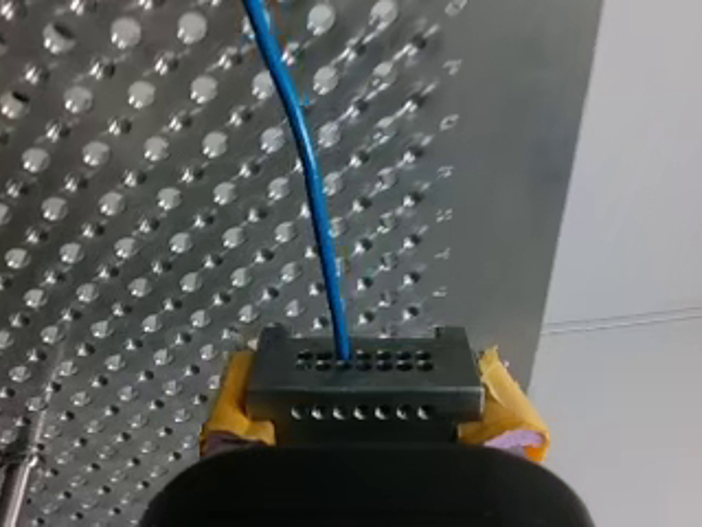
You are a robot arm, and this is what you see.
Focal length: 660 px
Prompt: In this image, is the spot at pixel (99, 332) over 10 centimeters away from the camera? Write 1 for yes and 0 for no.
Response: 1

Prompt: How far back from the lens is the spot at pixel (233, 71)?
Response: It's roughly 21.5 centimeters from the lens.

Prompt: Please report the distance between the lens and the spot at pixel (521, 255).
Response: The spot at pixel (521, 255) sits about 27.7 centimeters away.

Prompt: What's the camera's distance to the spot at pixel (93, 51)?
Response: Somewhere near 20.7 centimeters.

Prompt: Tell me the distance between the camera and the spot at pixel (639, 242).
Response: Approximately 113.0 centimeters.

Prompt: Judging from the image, how far is the spot at pixel (233, 71) from the spot at pixel (639, 242)?
Response: Somewhere around 105.7 centimeters.

